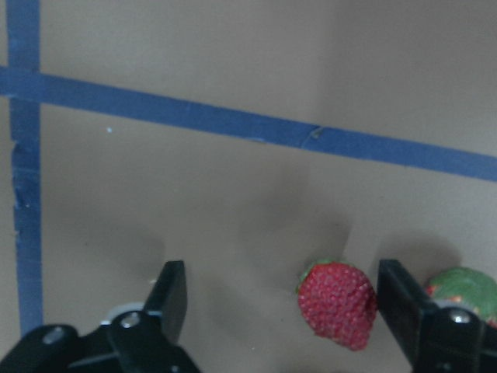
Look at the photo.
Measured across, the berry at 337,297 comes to 0.031 metres.
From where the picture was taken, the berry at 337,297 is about 0.138 metres away.
